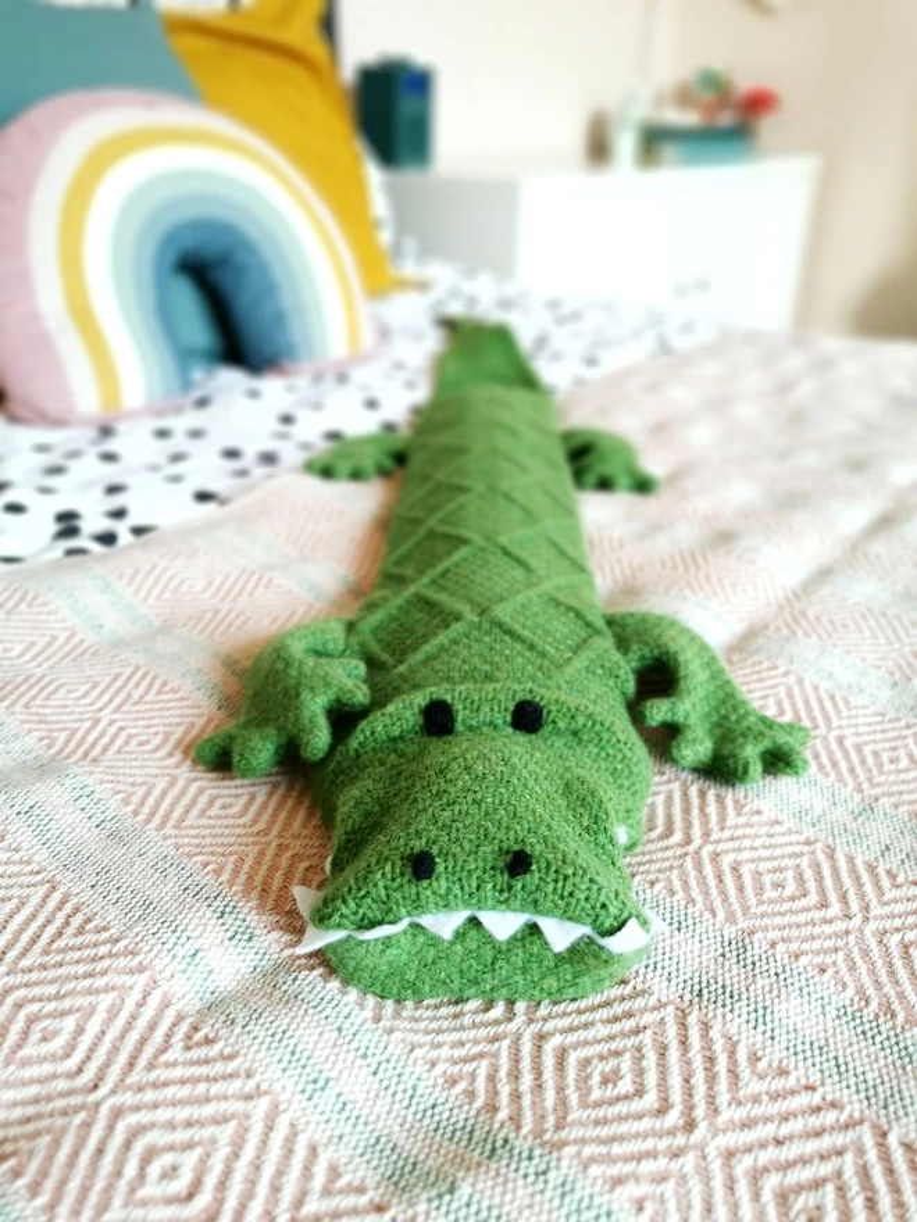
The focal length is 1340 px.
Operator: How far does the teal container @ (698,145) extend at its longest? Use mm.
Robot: 236 mm
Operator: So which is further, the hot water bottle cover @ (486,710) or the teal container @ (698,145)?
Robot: the teal container
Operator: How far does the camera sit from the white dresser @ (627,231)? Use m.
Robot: 2.530 m
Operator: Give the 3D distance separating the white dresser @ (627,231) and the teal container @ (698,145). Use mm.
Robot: 402 mm
